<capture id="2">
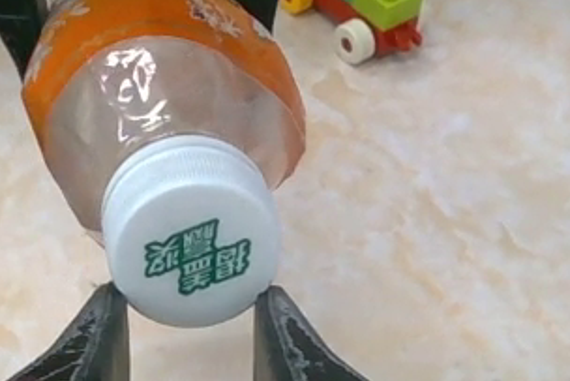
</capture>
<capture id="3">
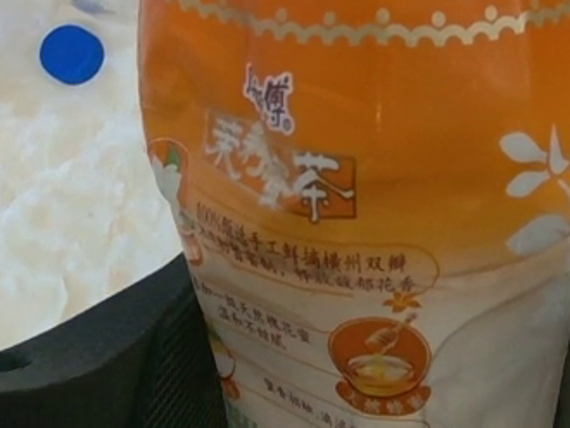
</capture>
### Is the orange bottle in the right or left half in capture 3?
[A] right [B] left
[A] right

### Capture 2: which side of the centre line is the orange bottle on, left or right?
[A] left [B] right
[A] left

